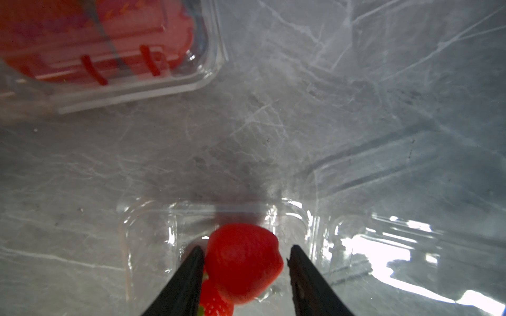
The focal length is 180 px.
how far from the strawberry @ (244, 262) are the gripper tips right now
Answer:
8 millimetres
